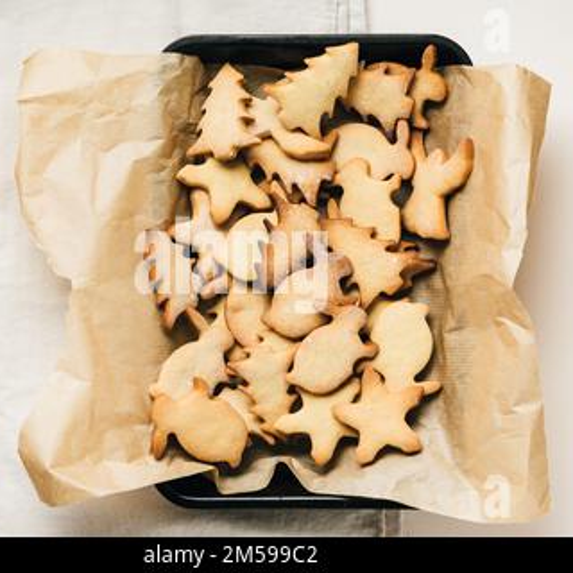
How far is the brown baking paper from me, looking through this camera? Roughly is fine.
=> It's about 0.99 meters away.
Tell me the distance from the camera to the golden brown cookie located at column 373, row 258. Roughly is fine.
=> Close to 0.99 meters.
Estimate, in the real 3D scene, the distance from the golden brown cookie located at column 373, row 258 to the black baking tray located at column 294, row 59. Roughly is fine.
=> roughly 0.16 meters
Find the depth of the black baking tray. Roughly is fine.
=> 1.01 meters from the camera.
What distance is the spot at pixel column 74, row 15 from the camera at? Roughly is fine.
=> That's 1.04 meters.
